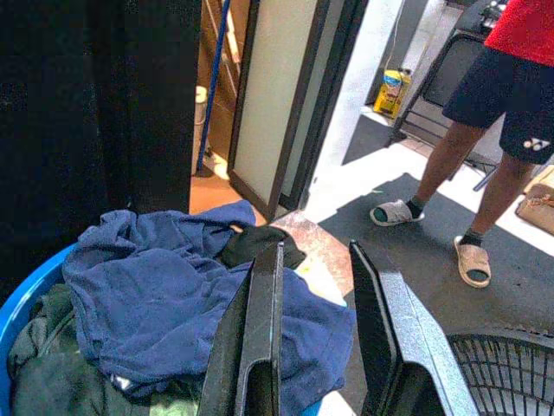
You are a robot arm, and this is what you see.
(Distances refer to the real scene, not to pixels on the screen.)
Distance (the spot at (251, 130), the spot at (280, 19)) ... 365 mm
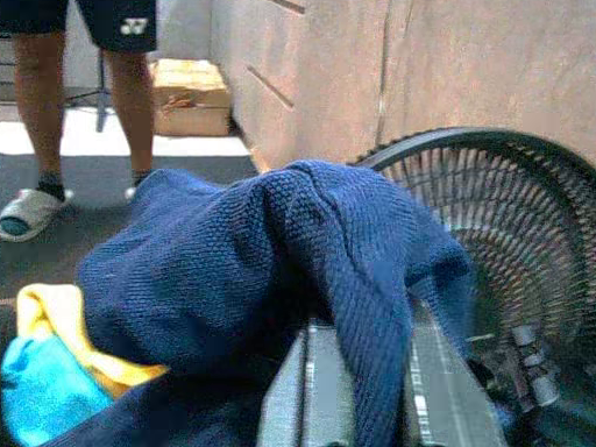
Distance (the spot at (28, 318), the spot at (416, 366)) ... 284 mm
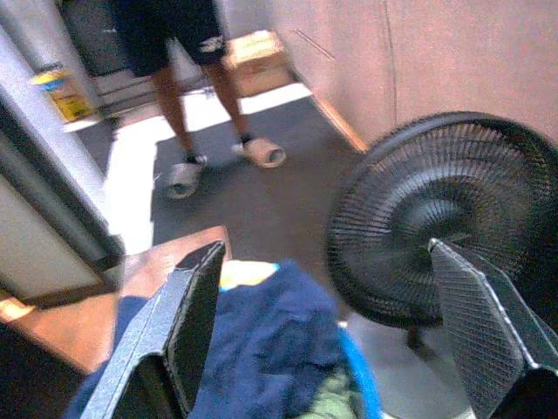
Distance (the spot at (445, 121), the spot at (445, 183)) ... 90 mm
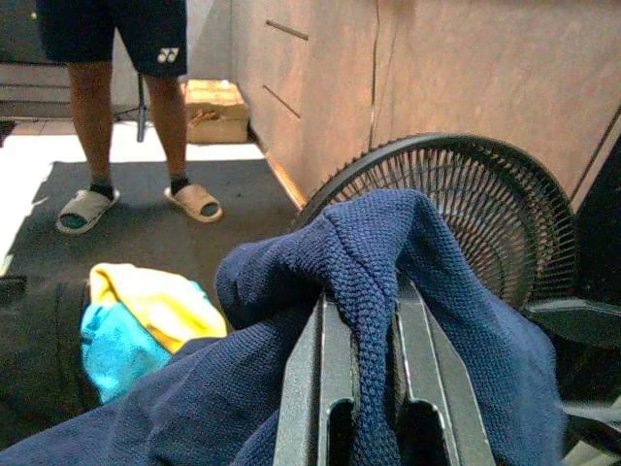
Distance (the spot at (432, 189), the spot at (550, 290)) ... 213 mm
